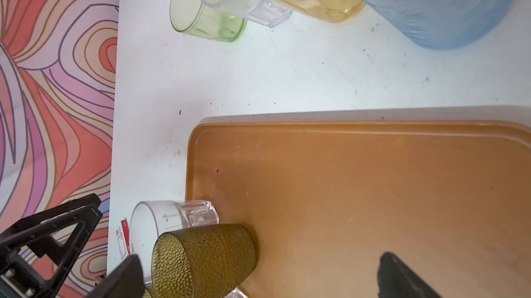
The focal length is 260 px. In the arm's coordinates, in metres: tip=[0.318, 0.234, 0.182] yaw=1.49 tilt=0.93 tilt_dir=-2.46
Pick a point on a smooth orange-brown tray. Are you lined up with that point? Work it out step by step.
Smooth orange-brown tray: at (462, 196)
Where the gripper would land if lowered straight down: (389, 207)
Offset right in the image ≈ 0.048 m
Offset up in the image ≈ 0.012 m
Image right, in the arm's axes = (cos(yaw), sin(yaw)) = (cos(1.49), sin(1.49)) = (0.081, 0.997)
Image up, in the arm's axes = (-sin(yaw), cos(yaw)) = (-0.997, 0.081)
Move = offset right × image right + offset up × image up = 0.048 × (0.081, 0.997) + 0.012 × (-0.997, 0.081) = (-0.008, 0.049) m
New position = tip + move = (0.318, 0.234) + (-0.008, 0.049) = (0.310, 0.283) m
Length of the move = √((-0.008)² + 0.049²) = 0.050 m
Lined up (within 0.02 m)? 0.050 ≥ 0.02, so no
